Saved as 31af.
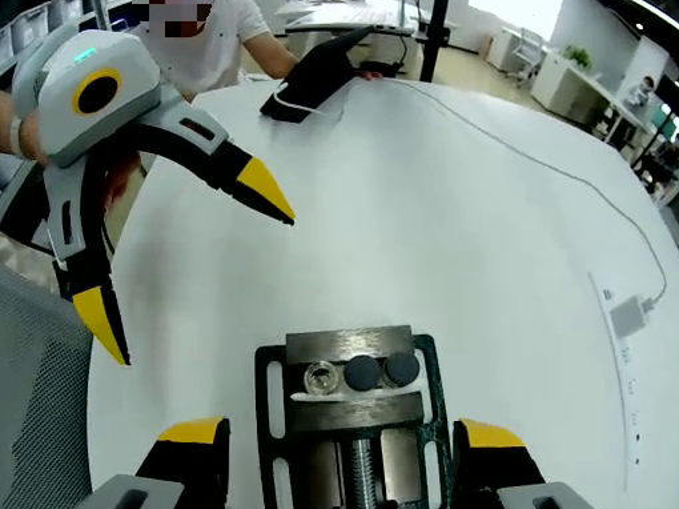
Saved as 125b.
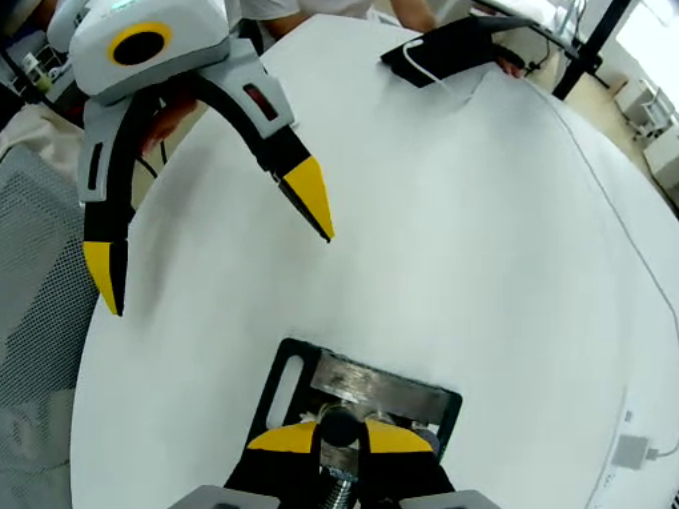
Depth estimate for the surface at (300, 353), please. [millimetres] 179 mm.
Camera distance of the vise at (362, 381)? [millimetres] I'd estimate 140 mm.
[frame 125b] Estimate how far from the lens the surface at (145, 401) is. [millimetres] 162 mm or so.
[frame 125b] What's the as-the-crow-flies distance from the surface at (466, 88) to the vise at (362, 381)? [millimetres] It comes to 372 mm.
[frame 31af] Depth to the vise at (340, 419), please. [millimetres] About 138 mm from the camera.
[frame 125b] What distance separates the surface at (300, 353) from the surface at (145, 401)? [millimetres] About 138 mm, straight-line.
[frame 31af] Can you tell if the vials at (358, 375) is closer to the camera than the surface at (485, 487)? No
